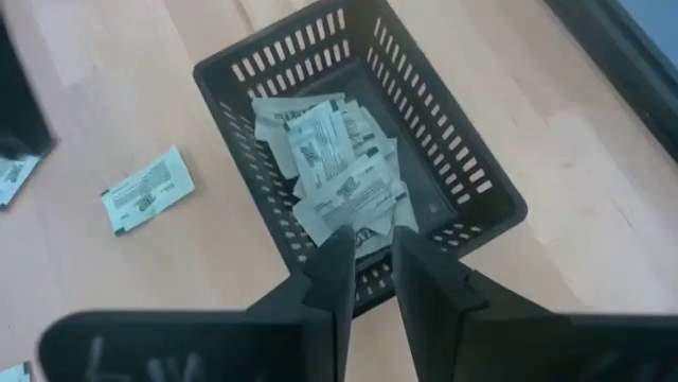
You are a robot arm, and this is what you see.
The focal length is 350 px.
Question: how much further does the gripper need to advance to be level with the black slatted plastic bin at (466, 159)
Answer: 79 mm.

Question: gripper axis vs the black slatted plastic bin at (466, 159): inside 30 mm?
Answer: No.

